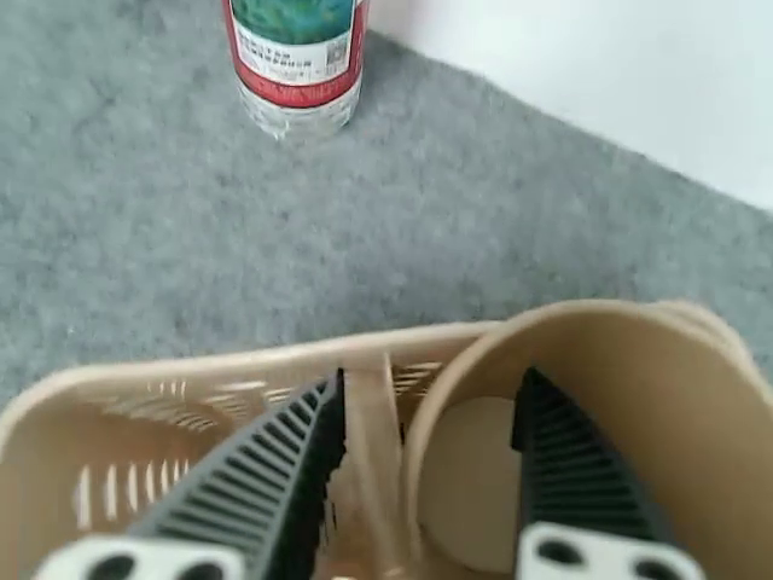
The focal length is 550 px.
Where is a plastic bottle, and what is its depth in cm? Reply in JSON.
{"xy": [297, 54], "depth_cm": 21.6}
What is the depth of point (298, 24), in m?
0.202
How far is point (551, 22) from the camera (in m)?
0.247
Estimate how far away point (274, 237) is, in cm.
26.1
